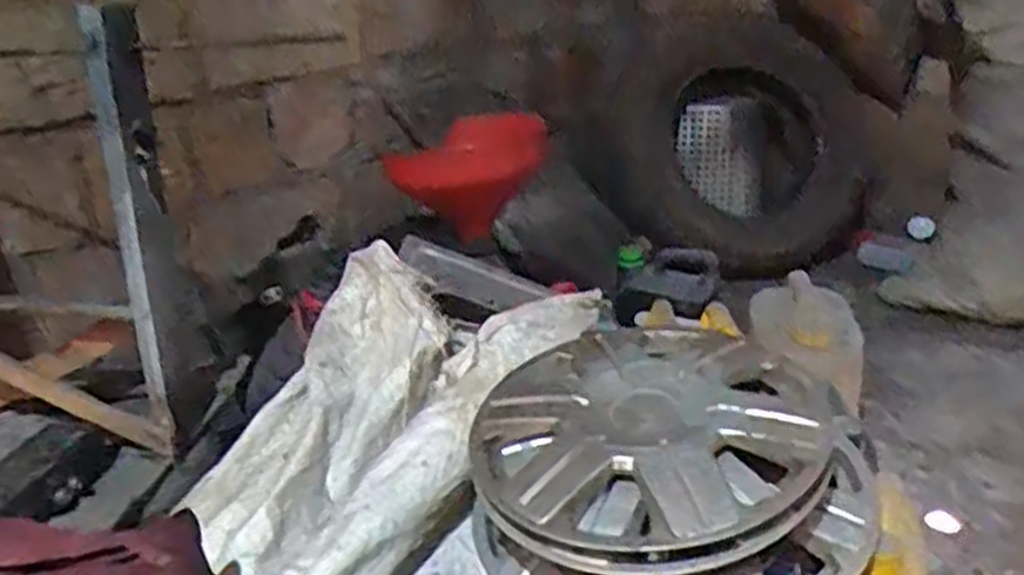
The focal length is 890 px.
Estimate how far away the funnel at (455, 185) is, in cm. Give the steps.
Edges: (535, 112), (447, 221)
Physical size ≈ 21.6 cm
Size in pixels = √((535 − 447)² + (221 − 112)²) = 140 px
Distance = focal length × physical size ÷ size in pixels = 890 × 21.6 ÷ 140 = 137.3 cm
